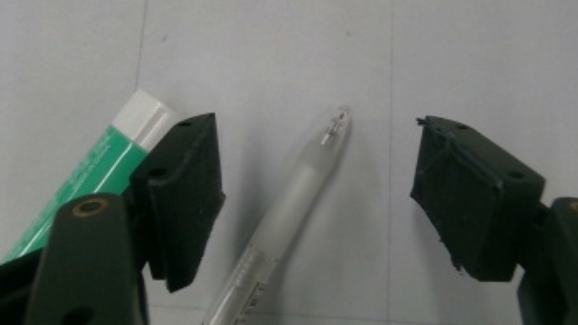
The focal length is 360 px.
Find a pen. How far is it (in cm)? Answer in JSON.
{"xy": [275, 229], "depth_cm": 11.9}
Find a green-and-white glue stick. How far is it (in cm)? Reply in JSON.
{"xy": [144, 121], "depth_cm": 10.3}
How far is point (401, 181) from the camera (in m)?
0.124
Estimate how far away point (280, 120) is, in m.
0.127
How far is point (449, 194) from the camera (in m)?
0.089
